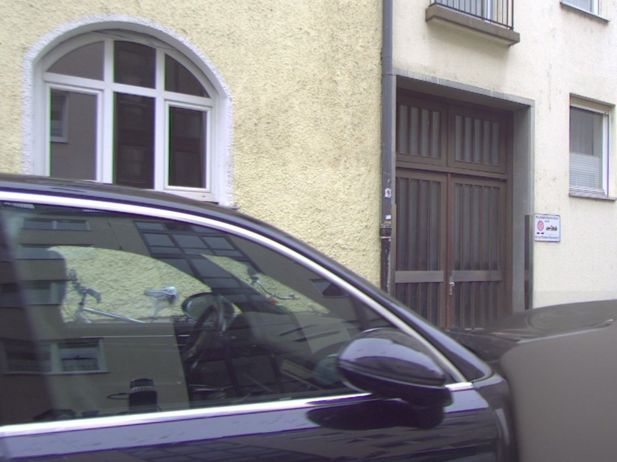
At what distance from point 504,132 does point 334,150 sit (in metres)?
3.24

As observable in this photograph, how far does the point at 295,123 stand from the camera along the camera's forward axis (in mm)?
5827

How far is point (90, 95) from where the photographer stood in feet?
17.1

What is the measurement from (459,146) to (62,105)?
723 cm

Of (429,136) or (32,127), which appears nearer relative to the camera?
(32,127)

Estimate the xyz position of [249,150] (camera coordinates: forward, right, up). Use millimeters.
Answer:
(5571, -597, 806)

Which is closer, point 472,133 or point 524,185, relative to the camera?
point 524,185

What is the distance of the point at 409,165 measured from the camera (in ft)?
23.2

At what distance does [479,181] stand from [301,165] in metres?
3.11

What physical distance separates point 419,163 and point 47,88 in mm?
4337

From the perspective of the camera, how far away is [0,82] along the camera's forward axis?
182 inches

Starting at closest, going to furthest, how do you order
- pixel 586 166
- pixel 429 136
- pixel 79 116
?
pixel 429 136
pixel 586 166
pixel 79 116

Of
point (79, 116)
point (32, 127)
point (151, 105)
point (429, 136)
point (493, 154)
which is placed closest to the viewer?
point (32, 127)

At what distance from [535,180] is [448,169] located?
142 centimetres

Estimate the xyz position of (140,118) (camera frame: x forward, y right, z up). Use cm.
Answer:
(1079, -330, 213)

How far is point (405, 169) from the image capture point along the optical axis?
22.5 ft

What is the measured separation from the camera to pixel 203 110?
5699 millimetres

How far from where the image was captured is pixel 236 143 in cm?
551

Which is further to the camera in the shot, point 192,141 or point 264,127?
point 192,141

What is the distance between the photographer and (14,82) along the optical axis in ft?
15.3

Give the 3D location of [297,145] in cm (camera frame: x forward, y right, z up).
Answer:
(576, -10, 89)

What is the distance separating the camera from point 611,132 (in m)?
8.44

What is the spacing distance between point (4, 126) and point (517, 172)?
6.34m
